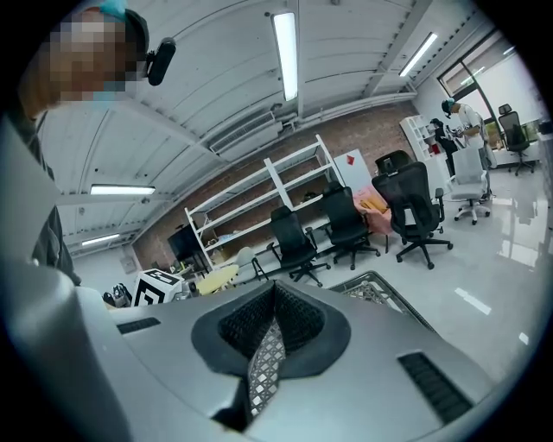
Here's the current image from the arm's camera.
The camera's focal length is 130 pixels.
Comparing how far pixel <237, 309> and pixel <197, 233> are from the camera, the farther is pixel <197, 233>.
In the comparison between pixel <345, 230> and pixel <168, 205>, the closer to the camera is pixel <345, 230>.
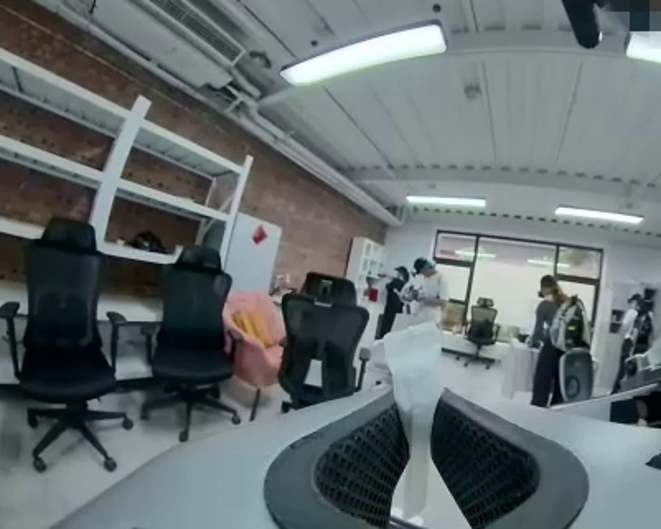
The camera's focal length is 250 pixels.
Comparing how far pixel <340, 221> and pixel <404, 88> are from the camera, the farther is pixel <340, 221>.
In the comparison between pixel <460, 188> and pixel <602, 117>, the closer to the camera is pixel <602, 117>.
